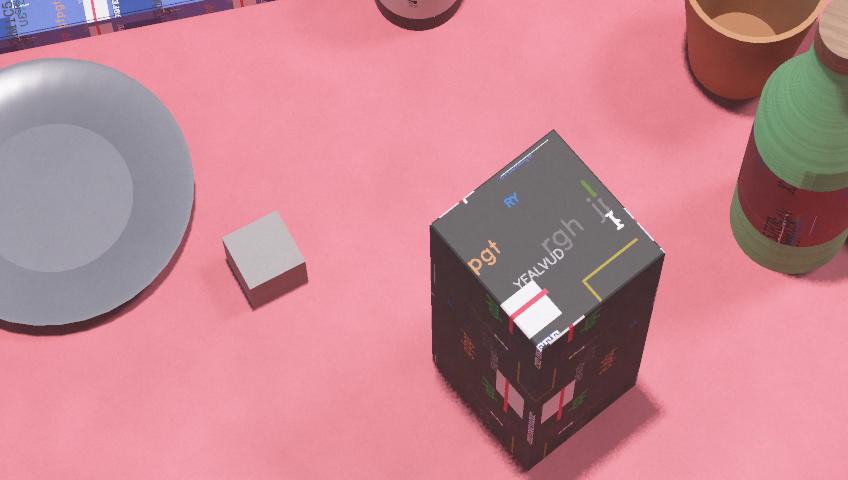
Give me the depth of the box at x=541, y=298. Answer in m.
Answer: Roughly 1.14 m from the viewpoint.
Not the pixel distance, the real one: how far is the cube at x=265, y=259 from the box at x=541, y=298 (m)?
Answer: About 0.22 m, straight-line.
How far is point x=33, y=242 located from point x=135, y=264 (m)?
Answer: approx 0.05 m
How far off is point x=135, y=264 from whoever took this picture (m)?
Answer: Roughly 1.34 m.
Depth to the cube at x=265, y=259, please. Answer in m.
Answer: About 1.32 m from the camera.
Please tell me the depth of point x=575, y=140 as seen from the camera. Answer in m.
Answer: It's 1.37 m away.
Point x=493, y=393 is how far from point x=575, y=140 (m)?
Answer: Approximately 0.17 m.
